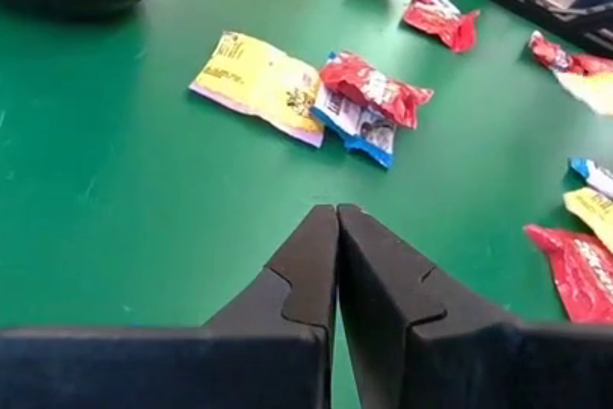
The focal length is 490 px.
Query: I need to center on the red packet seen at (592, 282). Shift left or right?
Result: Looks like right.
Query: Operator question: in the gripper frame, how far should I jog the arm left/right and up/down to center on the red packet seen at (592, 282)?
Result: Shift 6.3 in right and 4.5 in down.
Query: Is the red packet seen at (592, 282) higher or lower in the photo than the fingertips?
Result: In the photo, the red packet seen at (592, 282) appears lower than the fingertips.
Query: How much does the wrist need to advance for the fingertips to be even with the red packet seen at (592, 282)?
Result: Around 5.5 in forward.
